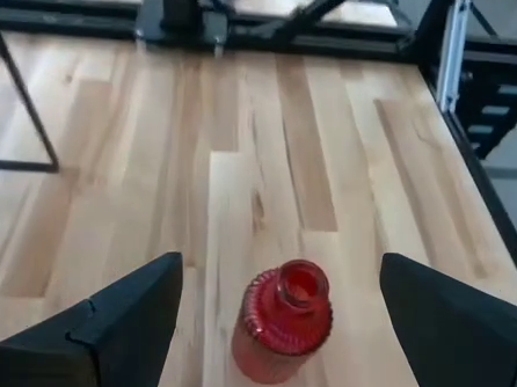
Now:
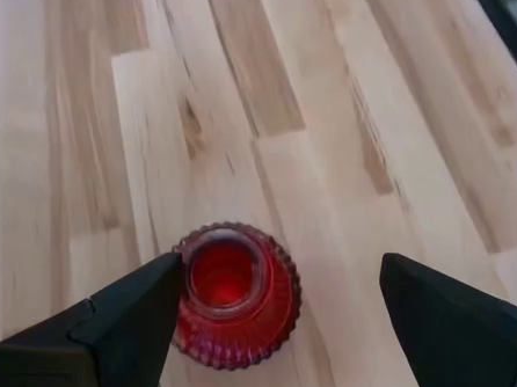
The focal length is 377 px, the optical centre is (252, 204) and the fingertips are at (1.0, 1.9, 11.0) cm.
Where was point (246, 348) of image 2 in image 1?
[297, 337]
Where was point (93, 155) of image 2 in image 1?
[185, 214]
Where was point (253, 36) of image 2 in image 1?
[311, 161]
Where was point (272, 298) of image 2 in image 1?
[320, 312]
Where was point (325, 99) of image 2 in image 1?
[354, 214]
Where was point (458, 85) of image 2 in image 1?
[450, 227]
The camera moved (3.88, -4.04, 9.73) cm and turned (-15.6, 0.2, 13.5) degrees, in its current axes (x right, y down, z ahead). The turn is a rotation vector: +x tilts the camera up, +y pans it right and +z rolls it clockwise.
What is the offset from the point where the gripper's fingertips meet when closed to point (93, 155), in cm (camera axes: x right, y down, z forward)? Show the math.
Same point in image 1: (185, 214)
Lens distortion: small
Corrected for the turn = (185, 214) rotated by (15.6, -0.2, -13.5) degrees = (174, 127)
Shift in x = 174 - 93 = 81 px
Pixels from centre = 174 - 252 = -78 px
Depth = (focal length * move right - pixels from centre * move ahead) / shift = (377 * 3.88 - (-78) * 9.73) / 81 = (1462.76 - (-758.94)) / 81 = 2221.7 / 81 = 27.4 cm
Right of the camera = (x - centre x) * depth / focal length = (93 - 252) * 27.4 / 377 = -11.6 cm
Down from the camera = (y - centre y) * depth / focal length = (155 - 204) * 27.4 / 377 = -3.6 cm
From the fingertips = (right, down, depth) - fingertips = (-11.6, -3.6, 27.4) - (1.0, 1.9, 11.0) = (-12.6, -5.5, 16.4) cm
Between the fingers? no
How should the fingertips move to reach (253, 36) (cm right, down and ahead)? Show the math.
Same point in image 1: (311, 161)
Lens distortion: small
Corrected for the turn = (311, 161) rotated by (15.6, -0.2, -13.5) degrees = (289, 38)
Shift in x = 289 - 253 = 36 px
Pixels from centre = 289 - 252 = 37 px
Depth = (focal length * move right - pixels from centre * move ahead) / shift = (377 * 3.88 - 37 * 9.73) / 36 = (1462.76 - 360.01) / 36 = 1102.75 / 36 = 30.6 cm
Right of the camera ~ 0.0 cm
Down from the camera ~ -13.8 cm
From the fingertips = (right, down, depth) - fingertips = (0.0, -13.8, 30.6) - (1.0, 1.9, 11.0) = (-1.0, -15.7, 19.6) cm
Between the fingers? no
